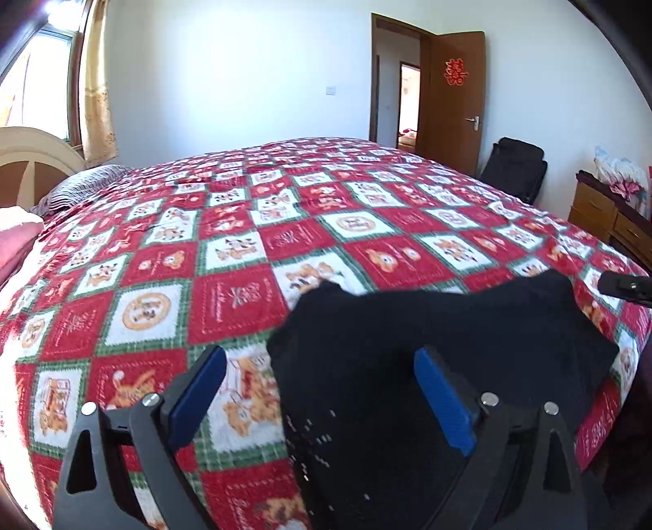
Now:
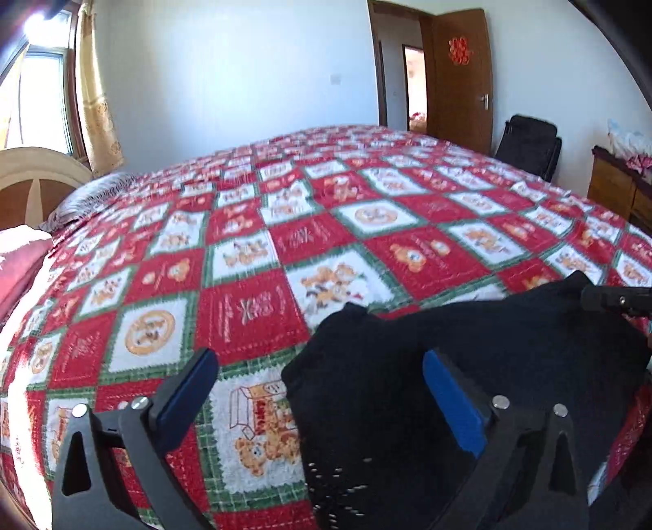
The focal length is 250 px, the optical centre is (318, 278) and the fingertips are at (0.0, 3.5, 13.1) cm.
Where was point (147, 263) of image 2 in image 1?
[143, 252]
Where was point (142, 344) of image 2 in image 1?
[138, 321]
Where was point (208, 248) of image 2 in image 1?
[201, 242]
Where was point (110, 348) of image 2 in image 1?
[107, 324]
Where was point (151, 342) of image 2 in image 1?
[148, 319]
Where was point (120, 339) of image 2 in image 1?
[117, 316]
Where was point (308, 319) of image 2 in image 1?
[291, 306]
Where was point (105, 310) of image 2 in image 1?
[101, 291]
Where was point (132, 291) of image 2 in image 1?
[129, 275]
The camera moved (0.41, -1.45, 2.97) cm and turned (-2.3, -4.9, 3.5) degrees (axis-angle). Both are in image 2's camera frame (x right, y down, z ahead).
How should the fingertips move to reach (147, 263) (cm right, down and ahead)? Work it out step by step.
In image 1: (143, 252)
Lens distortion: too large to triangulate
Depth ≈ 27.1 cm
Right of the camera ≈ -22.3 cm
Down from the camera ≈ -1.9 cm
From the fingertips = (right, down, depth) − fingertips = (-22.3, -1.9, 27.1) − (0.0, 3.5, 13.1) = (-22.3, -5.4, 14.0) cm
Between the fingers? no
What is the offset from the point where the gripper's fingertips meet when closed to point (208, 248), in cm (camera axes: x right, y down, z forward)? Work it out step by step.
In image 1: (201, 242)
Lens distortion: too large to triangulate
Depth ≈ 29.3 cm
Right of the camera ≈ -13.8 cm
Down from the camera ≈ -3.7 cm
From the fingertips = (right, down, depth) − fingertips = (-13.8, -3.7, 29.3) − (0.0, 3.5, 13.1) = (-13.8, -7.2, 16.2) cm
Between the fingers? no
